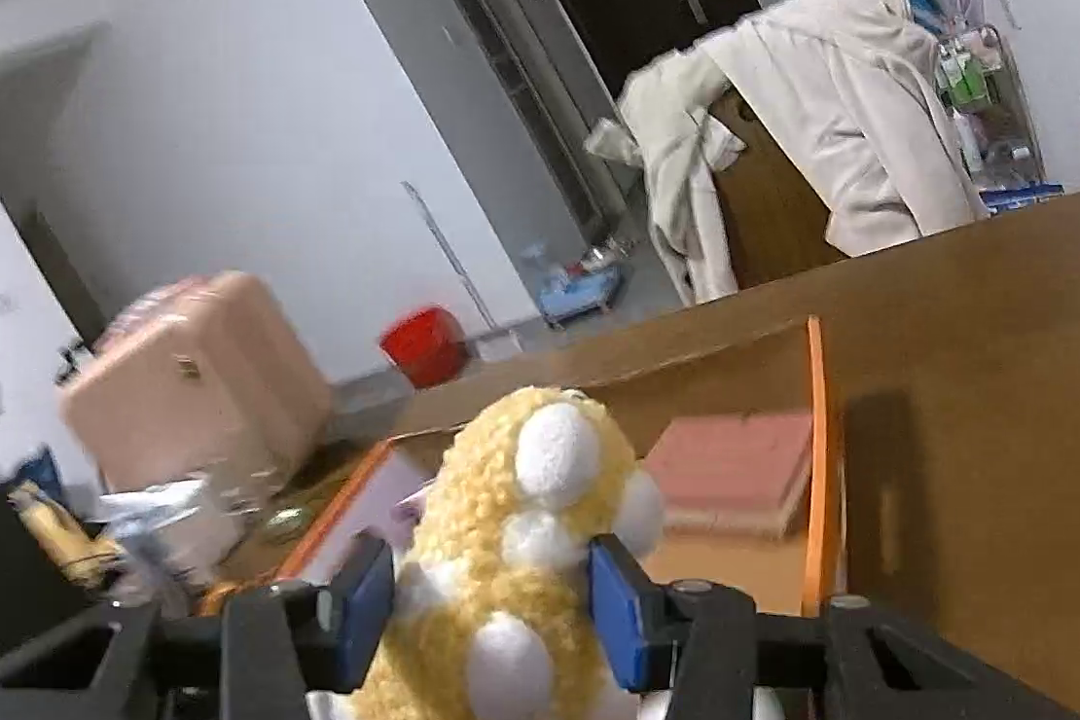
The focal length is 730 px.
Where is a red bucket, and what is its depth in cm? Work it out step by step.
Pixel: (426, 345)
Edge pixels: (396, 367), (461, 329)
Size in the image = sqrt((461 - 396)**2 + (367 - 329)**2) = 75 px
Real size ~ 33.4 cm
Depth = focal length * real size / size in the image = 730 * 33.4 / 75 = 325.1 cm
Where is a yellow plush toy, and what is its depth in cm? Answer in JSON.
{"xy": [519, 579], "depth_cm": 13.4}
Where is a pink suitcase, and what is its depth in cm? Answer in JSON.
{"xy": [198, 375], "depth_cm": 70.8}
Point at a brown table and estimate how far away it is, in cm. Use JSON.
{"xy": [1073, 462], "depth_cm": 26.4}
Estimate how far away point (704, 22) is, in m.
3.986
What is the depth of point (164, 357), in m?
0.710
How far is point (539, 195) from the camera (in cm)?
336.9
